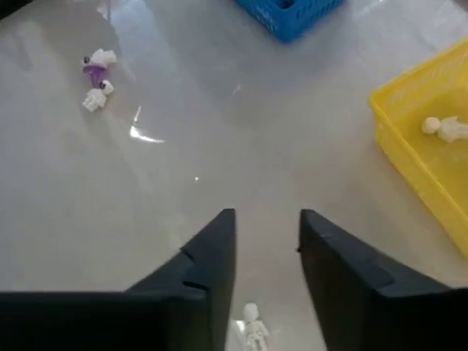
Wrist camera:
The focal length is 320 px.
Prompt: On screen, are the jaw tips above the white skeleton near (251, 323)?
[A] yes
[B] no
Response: A

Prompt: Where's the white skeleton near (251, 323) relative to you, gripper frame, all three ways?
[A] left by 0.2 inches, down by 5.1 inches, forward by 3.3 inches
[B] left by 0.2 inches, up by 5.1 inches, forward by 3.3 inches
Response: A

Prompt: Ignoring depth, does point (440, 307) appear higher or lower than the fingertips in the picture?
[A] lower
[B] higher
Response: A

